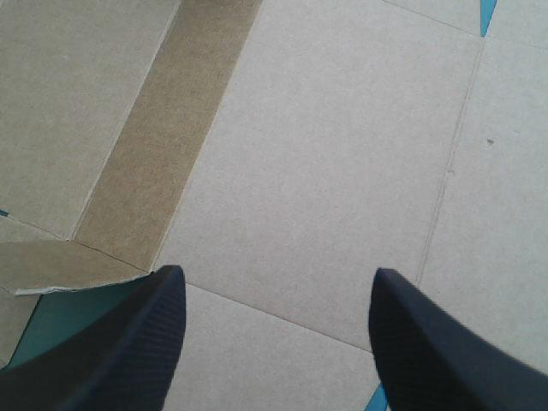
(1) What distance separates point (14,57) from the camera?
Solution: 38.2 cm
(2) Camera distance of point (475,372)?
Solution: 7.1 cm
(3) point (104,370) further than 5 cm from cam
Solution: yes
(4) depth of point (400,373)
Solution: 9.8 cm
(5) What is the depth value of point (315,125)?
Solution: 35.6 cm
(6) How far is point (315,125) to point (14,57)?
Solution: 27.5 cm
